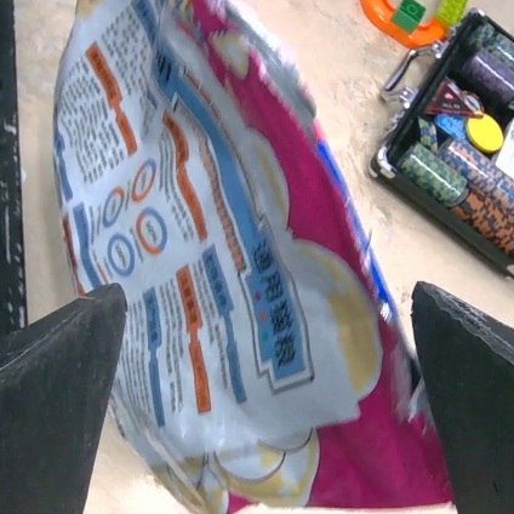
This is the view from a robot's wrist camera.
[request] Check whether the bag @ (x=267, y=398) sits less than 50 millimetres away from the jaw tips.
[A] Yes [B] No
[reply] B
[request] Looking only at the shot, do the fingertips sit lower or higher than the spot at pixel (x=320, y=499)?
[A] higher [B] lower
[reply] A
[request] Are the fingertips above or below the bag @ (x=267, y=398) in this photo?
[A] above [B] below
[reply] A
